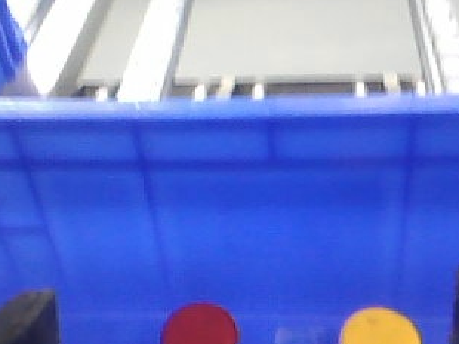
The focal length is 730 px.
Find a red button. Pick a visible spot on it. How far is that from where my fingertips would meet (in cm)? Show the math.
Where the fingertips would meet: at (258, 336), depth ≈ 11.7 cm
Red button: at (200, 334), depth ≈ 36.4 cm
Forward = object depth − fingertip depth = 36.4 − 11.7 = 24.7 cm
Right of the fingertips ≈ -2.2 cm
Down from the fingertips ≈ 6.7 cm
Distance = √(forward² + right² + down²) = √(24.7² + (-2.2)² + 6.7²) = 25.7 cm
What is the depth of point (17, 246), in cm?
43.3
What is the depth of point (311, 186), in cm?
38.7
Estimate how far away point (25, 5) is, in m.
0.853
